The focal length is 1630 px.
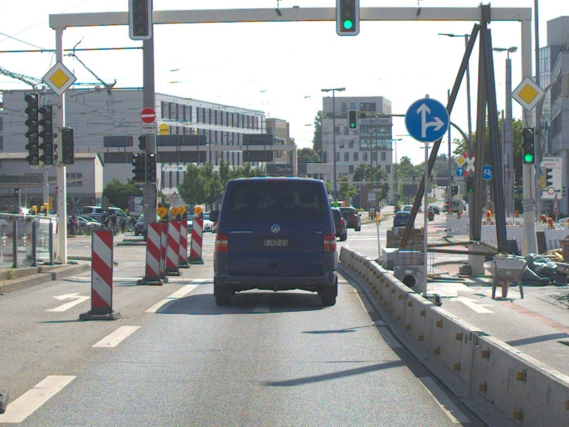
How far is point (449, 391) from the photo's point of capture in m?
13.2

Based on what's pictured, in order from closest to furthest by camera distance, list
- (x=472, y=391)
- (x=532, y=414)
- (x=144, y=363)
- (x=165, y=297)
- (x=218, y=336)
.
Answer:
(x=532, y=414) → (x=472, y=391) → (x=144, y=363) → (x=218, y=336) → (x=165, y=297)

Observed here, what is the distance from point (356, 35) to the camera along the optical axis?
121ft

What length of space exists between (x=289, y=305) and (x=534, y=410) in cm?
1431

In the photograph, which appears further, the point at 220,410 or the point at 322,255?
the point at 322,255

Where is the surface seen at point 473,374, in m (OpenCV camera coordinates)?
(1.52, 1.29, 13.13)

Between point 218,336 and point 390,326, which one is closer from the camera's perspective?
point 218,336

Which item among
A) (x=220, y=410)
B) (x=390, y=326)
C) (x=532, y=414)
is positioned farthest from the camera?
(x=390, y=326)

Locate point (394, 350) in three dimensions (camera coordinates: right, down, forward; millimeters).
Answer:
(1148, 1422, 16989)

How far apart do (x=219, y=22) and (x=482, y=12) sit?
19.6 feet

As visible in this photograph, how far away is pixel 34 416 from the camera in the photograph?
11.5 m

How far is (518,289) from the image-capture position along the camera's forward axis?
2892 cm

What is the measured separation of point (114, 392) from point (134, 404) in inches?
28.5

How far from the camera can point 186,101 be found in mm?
60902

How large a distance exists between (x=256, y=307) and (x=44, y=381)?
10454mm

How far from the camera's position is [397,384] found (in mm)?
13699

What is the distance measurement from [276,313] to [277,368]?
7767mm

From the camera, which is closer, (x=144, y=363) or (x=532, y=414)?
(x=532, y=414)

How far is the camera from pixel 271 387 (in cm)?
1343

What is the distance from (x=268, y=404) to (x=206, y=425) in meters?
1.18

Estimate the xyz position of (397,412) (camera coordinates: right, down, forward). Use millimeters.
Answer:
(825, 1444, 11914)

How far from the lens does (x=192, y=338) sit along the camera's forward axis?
18.4 meters

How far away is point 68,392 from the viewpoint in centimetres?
1298
